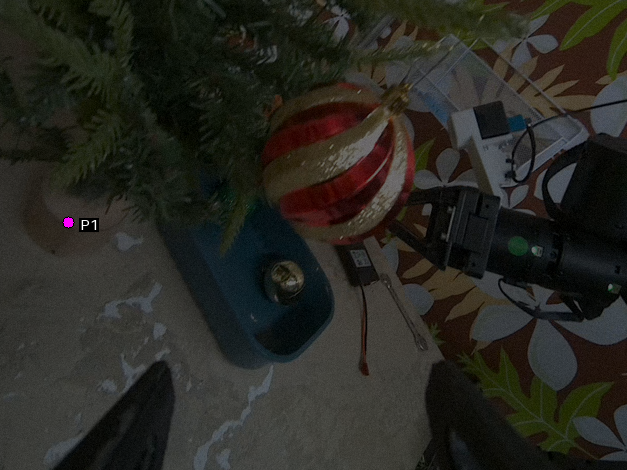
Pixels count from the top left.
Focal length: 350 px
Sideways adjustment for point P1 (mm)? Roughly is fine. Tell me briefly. From here, 204 millimeters left.
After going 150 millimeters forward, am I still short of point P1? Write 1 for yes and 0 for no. 1
